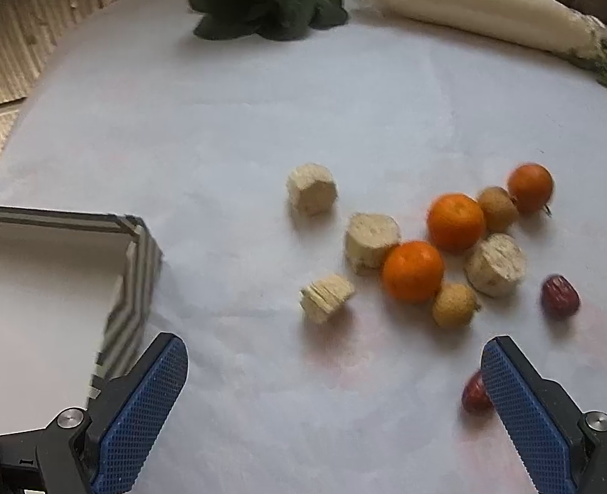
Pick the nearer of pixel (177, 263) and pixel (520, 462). pixel (520, 462)
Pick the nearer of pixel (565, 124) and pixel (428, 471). pixel (428, 471)
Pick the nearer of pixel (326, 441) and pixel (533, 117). pixel (326, 441)
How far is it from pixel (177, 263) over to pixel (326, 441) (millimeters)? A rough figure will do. 123 mm
